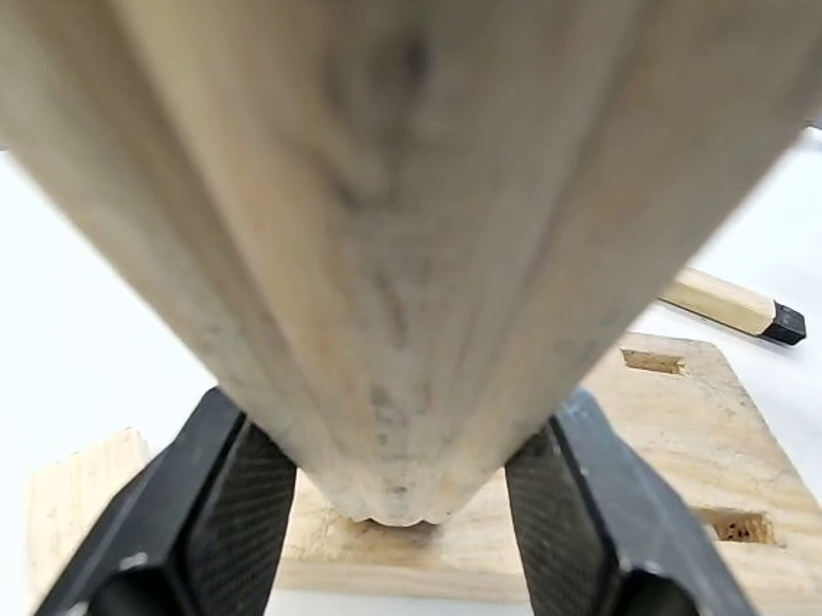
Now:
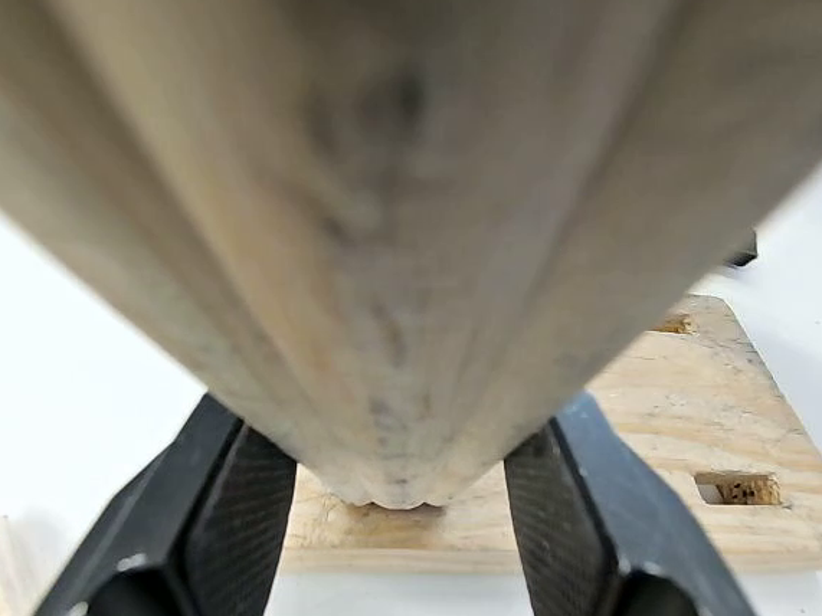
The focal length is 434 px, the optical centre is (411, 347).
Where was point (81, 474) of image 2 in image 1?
hidden
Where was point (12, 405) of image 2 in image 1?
[165, 356]
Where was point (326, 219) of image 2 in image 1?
moved
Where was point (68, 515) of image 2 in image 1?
hidden
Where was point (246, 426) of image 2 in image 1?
on the gripper
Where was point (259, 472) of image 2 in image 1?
on the gripper
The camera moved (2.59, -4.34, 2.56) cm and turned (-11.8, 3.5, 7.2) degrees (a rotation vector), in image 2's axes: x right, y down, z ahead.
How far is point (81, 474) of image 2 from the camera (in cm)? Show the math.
Match in image 1: hidden, so can't triangulate
Depth ≈ 15.7 cm
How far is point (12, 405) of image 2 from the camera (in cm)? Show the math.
Match in image 1: (165, 356)
Lens distortion: small
Corrected for the turn = (165, 356) rotated by (11.8, -3.5, -7.2) degrees = (124, 299)
Disparity in x = 124 - 12 = 112 px
Pixels from centre = 124 - 411 = -287 px
Depth = (focal length · move right - pixels from centre · move ahead) / disparity = (434 · 2.59 - (-287) · 2.56) / 112 = (1124.06 - (-734.72)) / 112 = 1858.78 / 112 = 16.6 cm
